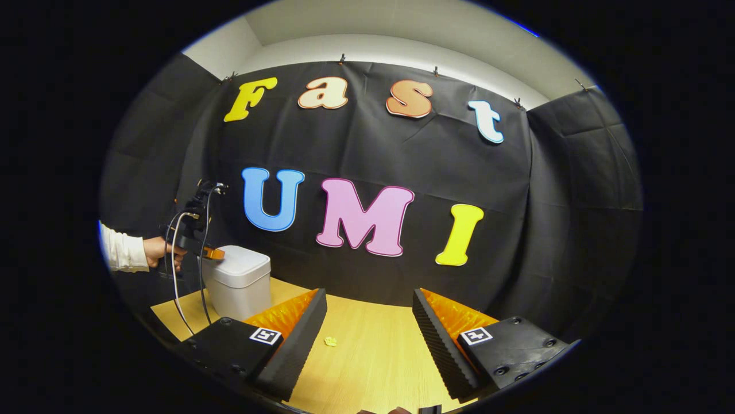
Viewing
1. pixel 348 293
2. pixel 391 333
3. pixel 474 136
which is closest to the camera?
pixel 391 333

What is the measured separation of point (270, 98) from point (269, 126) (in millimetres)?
205

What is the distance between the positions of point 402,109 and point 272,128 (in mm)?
617

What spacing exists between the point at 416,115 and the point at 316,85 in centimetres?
52.3

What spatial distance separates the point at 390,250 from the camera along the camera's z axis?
735 millimetres

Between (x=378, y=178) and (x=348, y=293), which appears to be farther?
(x=348, y=293)

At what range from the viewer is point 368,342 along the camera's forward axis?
0.51 meters

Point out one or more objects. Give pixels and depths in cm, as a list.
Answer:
- bin (241,284): 39.2 cm
- paper (330,341): 47.8 cm

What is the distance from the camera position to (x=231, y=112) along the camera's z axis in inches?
27.55

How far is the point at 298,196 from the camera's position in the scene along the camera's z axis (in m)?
0.75

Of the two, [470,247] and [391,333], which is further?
[470,247]

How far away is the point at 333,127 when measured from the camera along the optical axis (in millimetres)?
709

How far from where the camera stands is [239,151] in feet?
2.42

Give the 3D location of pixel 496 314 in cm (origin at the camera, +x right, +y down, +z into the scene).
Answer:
(71.0, 64.3, 68.3)

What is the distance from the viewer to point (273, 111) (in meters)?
0.70

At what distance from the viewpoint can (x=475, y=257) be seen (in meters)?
0.72

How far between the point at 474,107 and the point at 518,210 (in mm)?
624

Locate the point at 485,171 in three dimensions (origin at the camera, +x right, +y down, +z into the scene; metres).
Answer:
(0.520, -0.207, 0.683)
